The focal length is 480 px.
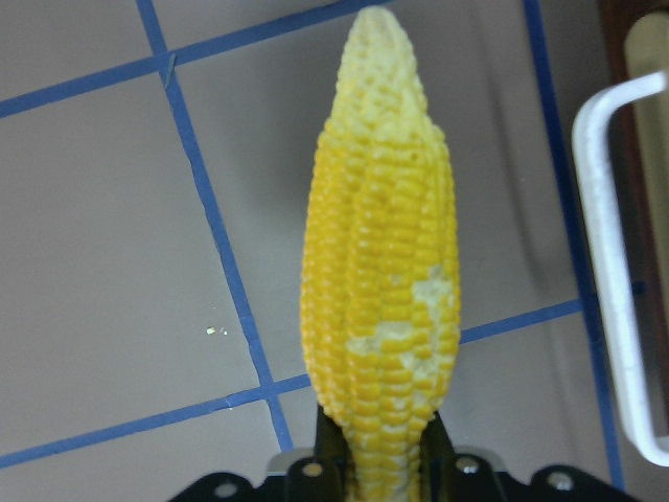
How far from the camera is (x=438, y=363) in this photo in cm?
12.9

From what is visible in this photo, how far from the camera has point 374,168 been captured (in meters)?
0.123

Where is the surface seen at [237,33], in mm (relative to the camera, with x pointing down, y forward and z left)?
(-142, 314, 64)

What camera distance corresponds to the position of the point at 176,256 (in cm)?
33.9

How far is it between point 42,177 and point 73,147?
0.030 meters

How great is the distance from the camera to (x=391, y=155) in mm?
123

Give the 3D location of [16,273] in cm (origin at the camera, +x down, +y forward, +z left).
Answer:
(1.4, 33.7, 22.4)

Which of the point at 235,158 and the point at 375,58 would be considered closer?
the point at 375,58

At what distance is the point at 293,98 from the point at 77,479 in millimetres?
324

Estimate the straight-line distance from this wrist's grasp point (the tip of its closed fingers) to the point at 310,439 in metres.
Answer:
0.224

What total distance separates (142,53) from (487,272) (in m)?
0.277

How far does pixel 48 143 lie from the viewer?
322 mm

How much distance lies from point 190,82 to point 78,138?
0.084 m

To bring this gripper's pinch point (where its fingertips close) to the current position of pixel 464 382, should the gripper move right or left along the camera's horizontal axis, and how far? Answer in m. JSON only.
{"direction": "right", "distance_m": 0.083}

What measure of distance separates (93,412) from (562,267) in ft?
1.179

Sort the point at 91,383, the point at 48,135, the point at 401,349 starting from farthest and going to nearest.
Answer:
the point at 91,383 → the point at 48,135 → the point at 401,349

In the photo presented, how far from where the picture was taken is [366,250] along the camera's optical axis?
124 mm

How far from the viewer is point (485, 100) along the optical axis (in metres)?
0.328

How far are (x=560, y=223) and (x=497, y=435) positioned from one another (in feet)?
0.550

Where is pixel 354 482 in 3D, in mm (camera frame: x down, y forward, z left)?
(61, 129, -5)

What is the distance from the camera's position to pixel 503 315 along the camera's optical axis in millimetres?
355

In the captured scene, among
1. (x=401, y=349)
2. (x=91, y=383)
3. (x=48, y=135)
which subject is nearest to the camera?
(x=401, y=349)

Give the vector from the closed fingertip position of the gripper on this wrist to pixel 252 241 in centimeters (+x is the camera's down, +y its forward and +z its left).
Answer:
(-6.6, 17.9, 7.2)

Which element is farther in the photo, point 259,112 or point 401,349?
point 259,112

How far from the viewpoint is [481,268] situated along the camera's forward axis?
34.8cm

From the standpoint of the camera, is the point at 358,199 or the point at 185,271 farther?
the point at 185,271

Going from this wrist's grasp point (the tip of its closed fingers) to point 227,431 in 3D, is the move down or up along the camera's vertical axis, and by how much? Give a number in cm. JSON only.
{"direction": "down", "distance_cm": 7.6}
